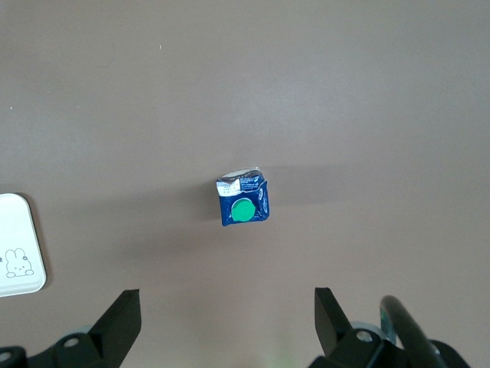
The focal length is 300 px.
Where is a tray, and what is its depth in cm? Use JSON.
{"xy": [15, 254], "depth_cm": 62.9}
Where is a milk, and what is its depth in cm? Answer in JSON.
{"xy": [243, 202], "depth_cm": 41.5}
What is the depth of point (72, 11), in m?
0.563
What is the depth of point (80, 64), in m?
0.577
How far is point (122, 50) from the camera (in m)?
0.574
